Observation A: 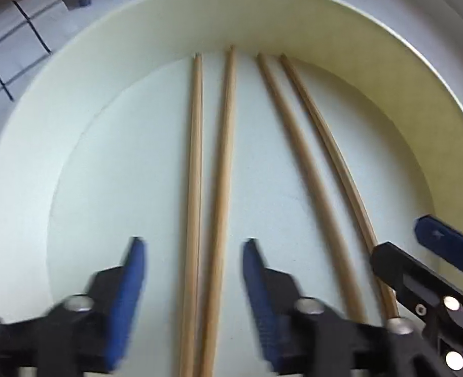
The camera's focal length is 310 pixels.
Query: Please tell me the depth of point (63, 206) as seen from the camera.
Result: 15.1 centimetres.
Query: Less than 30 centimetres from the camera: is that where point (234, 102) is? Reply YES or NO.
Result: YES.
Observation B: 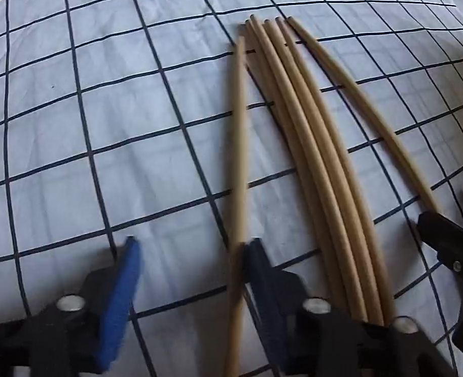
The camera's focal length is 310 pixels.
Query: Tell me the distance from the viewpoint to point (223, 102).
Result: 15.6 centimetres.
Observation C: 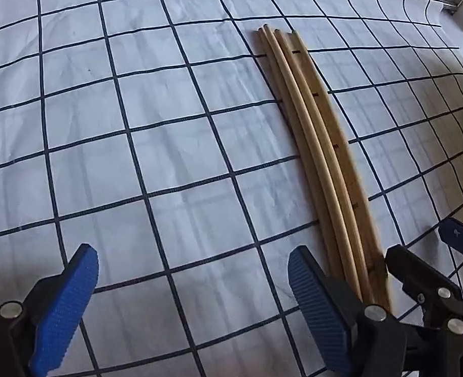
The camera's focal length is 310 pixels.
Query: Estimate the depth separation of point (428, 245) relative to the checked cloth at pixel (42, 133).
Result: 3.3 centimetres.
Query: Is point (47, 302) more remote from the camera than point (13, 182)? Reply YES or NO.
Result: NO.
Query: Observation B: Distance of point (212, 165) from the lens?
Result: 14.3 centimetres.
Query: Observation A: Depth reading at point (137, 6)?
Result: 13.7 centimetres.
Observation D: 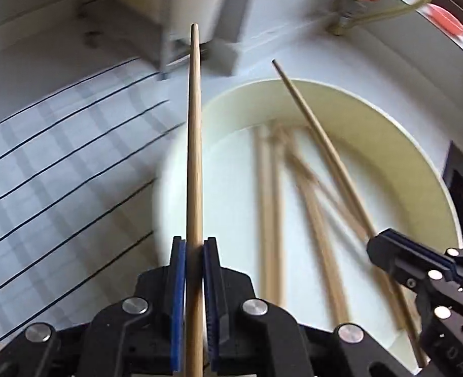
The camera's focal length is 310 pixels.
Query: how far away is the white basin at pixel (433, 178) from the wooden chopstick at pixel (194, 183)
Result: 27.6 centimetres.
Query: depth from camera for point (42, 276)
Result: 21.9 centimetres.
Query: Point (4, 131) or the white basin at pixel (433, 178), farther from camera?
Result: The white basin at pixel (433, 178).
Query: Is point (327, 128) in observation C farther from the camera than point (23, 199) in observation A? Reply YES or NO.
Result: YES.
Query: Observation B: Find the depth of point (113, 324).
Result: 7.4 centimetres.
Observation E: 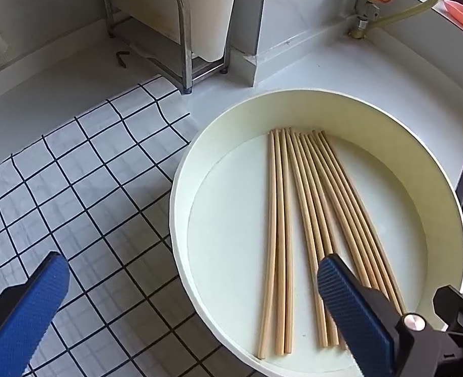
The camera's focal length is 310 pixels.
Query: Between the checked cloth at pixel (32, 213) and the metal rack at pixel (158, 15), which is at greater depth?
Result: The metal rack.
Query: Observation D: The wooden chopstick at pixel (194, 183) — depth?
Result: 13.6 centimetres.
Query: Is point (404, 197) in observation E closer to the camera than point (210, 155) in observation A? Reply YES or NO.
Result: NO.
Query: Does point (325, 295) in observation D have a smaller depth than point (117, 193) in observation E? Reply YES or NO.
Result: YES.
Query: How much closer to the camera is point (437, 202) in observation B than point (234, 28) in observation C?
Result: 5.3 centimetres.
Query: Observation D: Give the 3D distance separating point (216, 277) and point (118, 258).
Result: 17.9 centimetres.
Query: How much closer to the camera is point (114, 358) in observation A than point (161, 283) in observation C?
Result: 7.2 centimetres.
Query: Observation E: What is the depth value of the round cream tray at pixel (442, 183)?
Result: 27.9 centimetres.
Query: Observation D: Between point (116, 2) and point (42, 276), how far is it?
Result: 41.2 centimetres.
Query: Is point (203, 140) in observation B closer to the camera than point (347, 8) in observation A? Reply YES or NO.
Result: YES.
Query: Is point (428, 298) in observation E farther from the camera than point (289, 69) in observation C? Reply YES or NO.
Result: YES.
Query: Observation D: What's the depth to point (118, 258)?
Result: 24.6 centimetres.
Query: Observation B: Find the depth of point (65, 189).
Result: 12.9 centimetres.
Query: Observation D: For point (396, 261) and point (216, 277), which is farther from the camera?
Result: Point (396, 261).
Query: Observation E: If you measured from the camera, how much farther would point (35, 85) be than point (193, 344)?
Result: 14.8 centimetres.
